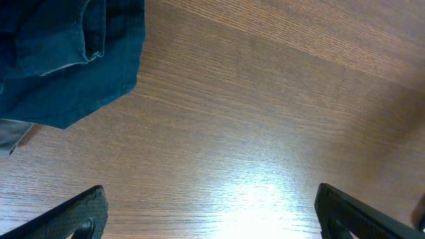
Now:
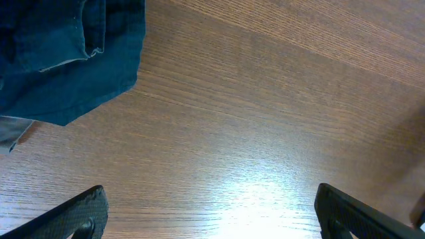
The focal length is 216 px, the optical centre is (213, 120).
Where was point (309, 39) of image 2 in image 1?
[308, 42]
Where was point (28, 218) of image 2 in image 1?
[28, 220]
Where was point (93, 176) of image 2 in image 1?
[93, 178]
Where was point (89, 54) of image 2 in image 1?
[89, 57]
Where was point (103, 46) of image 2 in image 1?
[103, 50]
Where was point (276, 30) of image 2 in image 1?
[275, 33]
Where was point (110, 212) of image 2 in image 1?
[110, 214]
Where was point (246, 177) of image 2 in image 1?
[246, 179]
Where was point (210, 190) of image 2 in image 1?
[209, 192]
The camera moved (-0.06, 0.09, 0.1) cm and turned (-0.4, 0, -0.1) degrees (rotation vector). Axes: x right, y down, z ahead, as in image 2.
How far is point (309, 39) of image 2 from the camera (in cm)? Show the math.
Same point in image 1: (308, 42)
Lens distortion: small
Corrected for the turn = (308, 42) rotated by (0.4, 0, 0.1) degrees = (308, 40)
Disparity in x = 308 - 309 = -1 px, too small to triangulate
Estimated depth ≈ 27.4 cm
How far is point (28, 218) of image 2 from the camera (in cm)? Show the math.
Same point in image 1: (28, 220)
Lens distortion: small
Corrected for the turn = (28, 220) rotated by (0.4, 0, 0.1) degrees = (28, 218)
Disparity in x = 28 - 28 = 0 px, too small to triangulate
Estimated depth ≈ 24.1 cm
